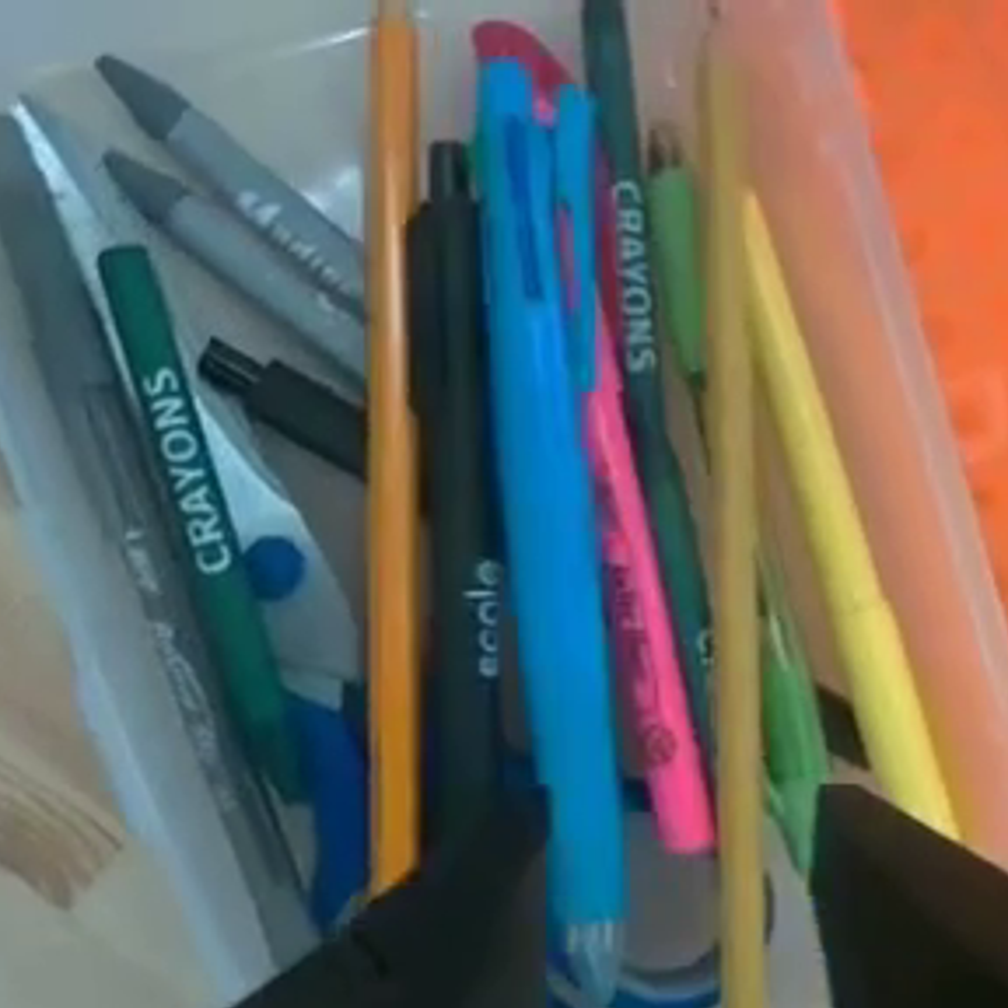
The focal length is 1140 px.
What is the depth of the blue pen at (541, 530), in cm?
17.5
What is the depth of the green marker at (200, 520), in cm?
17.4
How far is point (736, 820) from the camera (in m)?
0.184
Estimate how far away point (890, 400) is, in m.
0.181
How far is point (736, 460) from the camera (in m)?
0.187
